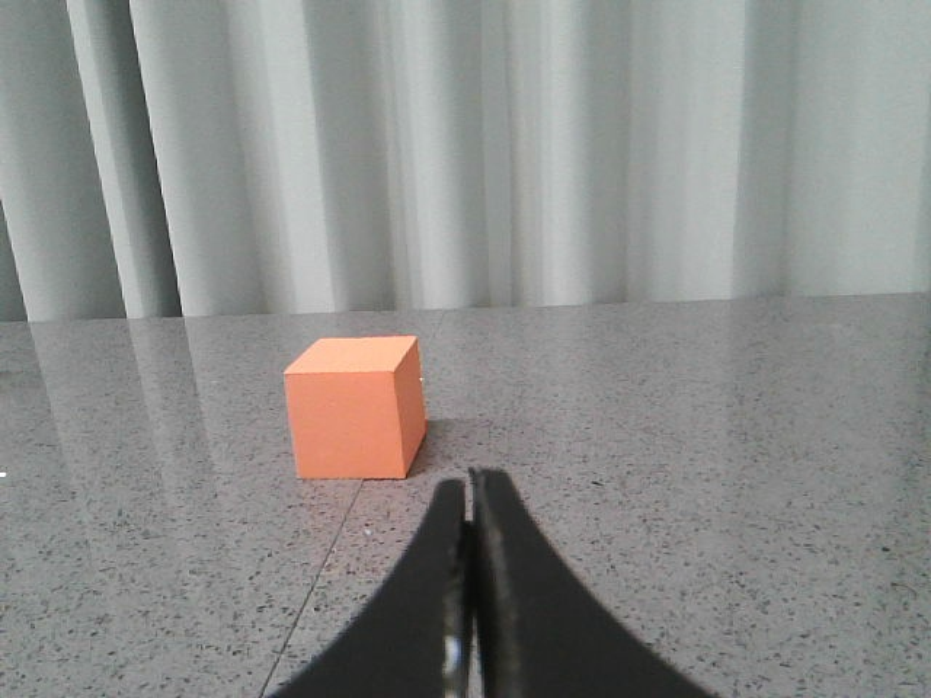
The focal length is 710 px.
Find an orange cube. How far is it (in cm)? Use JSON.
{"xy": [357, 406], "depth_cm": 37.9}
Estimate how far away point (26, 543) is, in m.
0.35
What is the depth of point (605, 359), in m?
0.55
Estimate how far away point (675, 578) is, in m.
0.29
